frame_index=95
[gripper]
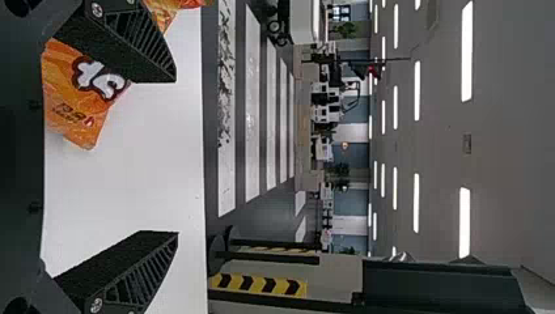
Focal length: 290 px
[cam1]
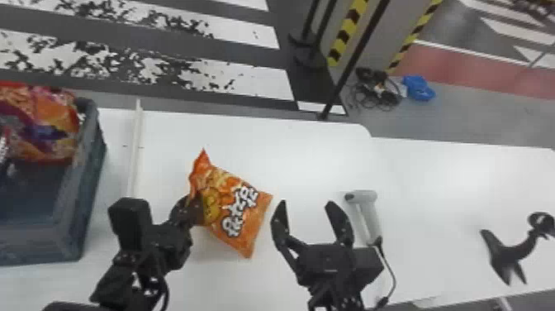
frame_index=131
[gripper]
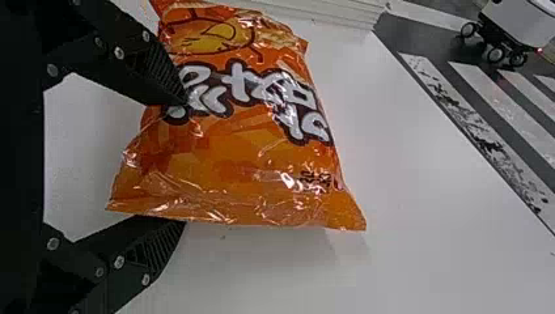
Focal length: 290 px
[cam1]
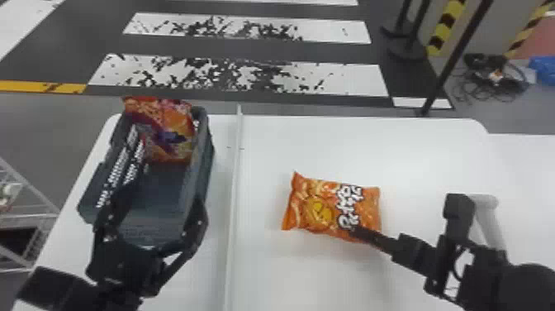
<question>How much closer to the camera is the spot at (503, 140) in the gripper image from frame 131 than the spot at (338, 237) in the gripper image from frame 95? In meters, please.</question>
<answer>10.67 m</answer>
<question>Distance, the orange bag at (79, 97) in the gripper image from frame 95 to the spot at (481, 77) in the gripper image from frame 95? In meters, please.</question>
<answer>4.13 m</answer>
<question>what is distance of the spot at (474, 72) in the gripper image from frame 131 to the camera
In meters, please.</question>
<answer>3.04 m</answer>
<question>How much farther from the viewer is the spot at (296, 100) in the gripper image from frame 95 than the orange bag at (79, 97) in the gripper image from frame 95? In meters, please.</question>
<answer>6.51 m</answer>
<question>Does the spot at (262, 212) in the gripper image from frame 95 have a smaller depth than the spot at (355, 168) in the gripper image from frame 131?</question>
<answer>No</answer>
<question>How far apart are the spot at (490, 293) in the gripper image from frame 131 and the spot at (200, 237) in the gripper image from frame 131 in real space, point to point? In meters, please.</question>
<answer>0.26 m</answer>
